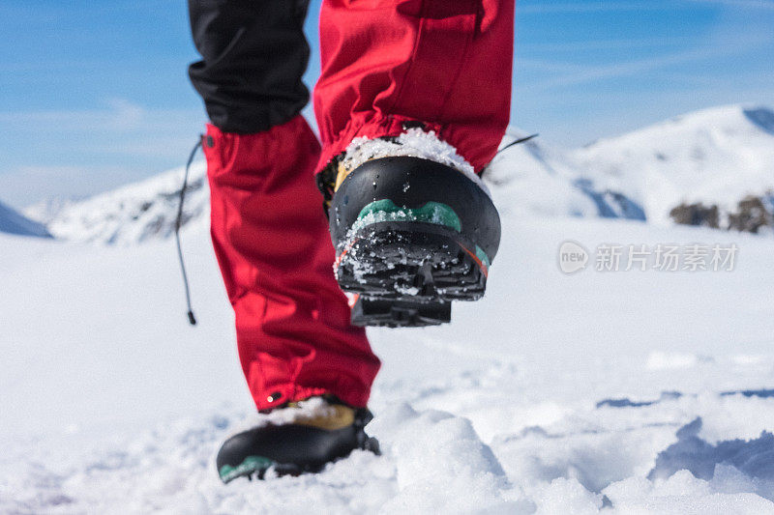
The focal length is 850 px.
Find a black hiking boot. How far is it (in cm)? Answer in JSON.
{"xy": [411, 239], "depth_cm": 58.7}
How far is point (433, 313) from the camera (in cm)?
66.9
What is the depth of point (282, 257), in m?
0.76
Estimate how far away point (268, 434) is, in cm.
69.4
